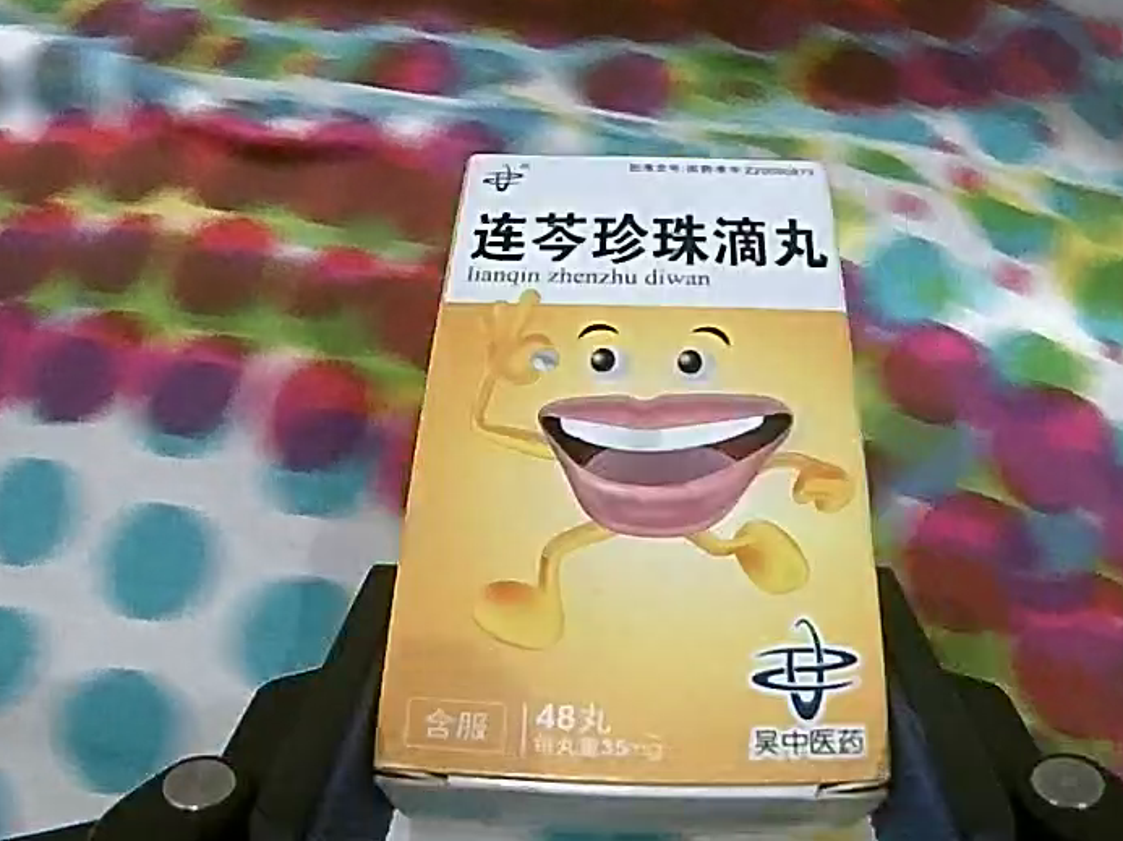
- sensor-to-yellow box distance: 10cm.
- estimated width of the yellow box: 5cm.
